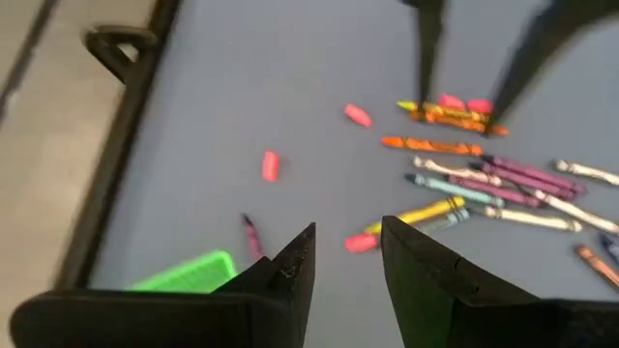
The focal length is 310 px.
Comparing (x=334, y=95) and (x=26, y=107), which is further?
(x=26, y=107)

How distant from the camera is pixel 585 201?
276 millimetres

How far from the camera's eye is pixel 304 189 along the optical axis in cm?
29.5

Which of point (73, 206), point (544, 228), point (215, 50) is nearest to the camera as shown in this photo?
point (544, 228)

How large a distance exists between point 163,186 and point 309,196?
5.57 inches

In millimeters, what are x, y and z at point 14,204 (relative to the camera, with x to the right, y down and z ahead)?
(-1154, 106, 1200)

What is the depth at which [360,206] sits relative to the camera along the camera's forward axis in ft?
0.941

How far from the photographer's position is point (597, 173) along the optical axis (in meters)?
0.277

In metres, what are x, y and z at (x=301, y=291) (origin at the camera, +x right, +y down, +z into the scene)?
(-0.003, 0.026, 0.072)

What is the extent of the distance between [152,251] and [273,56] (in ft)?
0.763

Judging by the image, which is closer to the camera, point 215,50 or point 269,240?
point 269,240

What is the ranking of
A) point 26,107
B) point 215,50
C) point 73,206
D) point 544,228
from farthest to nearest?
point 26,107
point 73,206
point 215,50
point 544,228

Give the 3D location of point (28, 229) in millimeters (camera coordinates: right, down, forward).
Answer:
(-1065, 197, 1163)

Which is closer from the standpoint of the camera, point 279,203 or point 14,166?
point 279,203

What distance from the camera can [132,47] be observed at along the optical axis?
0.337m

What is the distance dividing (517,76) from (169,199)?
0.944 ft

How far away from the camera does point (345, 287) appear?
0.874ft

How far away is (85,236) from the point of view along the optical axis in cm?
27.6

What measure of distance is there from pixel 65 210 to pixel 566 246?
1480mm

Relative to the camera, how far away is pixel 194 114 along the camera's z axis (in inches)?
12.80

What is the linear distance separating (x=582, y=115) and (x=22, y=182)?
5.544 ft

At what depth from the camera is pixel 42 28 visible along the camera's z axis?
1499mm

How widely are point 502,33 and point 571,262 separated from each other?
23.9cm
